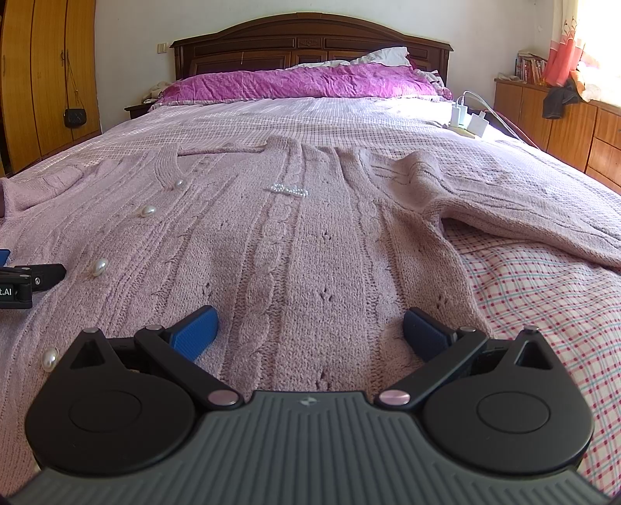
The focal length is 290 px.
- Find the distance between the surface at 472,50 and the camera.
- 168.7 centimeters
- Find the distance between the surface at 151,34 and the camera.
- 172.5 centimeters
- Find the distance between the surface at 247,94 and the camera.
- 138.9 centimeters
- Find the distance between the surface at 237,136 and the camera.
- 42.7 centimeters
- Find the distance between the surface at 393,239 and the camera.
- 20.0 centimeters
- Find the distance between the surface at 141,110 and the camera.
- 169.0 centimeters
